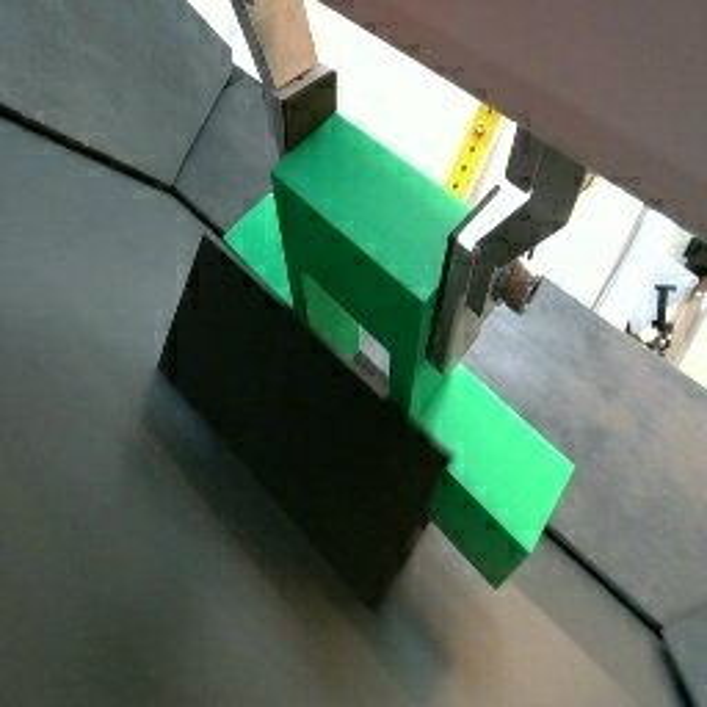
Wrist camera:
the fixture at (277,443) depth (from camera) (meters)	0.163
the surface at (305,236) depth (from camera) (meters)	0.183
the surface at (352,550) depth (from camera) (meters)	0.151
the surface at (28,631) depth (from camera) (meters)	0.083
